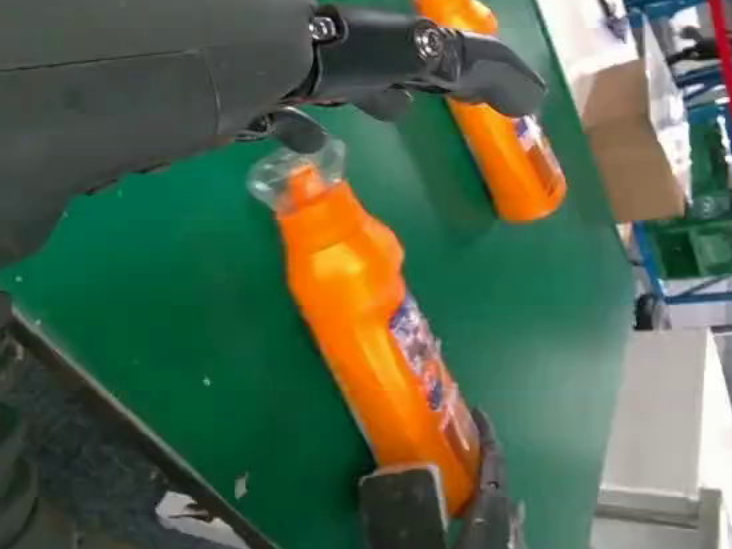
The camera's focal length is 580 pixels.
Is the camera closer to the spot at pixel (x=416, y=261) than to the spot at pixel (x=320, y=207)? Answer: No
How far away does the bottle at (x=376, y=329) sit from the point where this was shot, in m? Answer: Its depth is about 0.381 m.
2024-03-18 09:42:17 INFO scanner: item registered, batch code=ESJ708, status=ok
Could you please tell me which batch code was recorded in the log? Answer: ESJ708
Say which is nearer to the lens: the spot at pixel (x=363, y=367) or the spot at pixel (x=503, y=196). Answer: The spot at pixel (x=363, y=367) is nearer.
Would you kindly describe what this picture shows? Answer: Black robotic hands are handling an orange bottle on a green tabletop, with another orange bottle nearby and boxes and shelving in the background.
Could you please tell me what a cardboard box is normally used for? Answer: Storing or shipping items
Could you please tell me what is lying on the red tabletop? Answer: The tabletop is actually green, and orange bottles are lying on it.
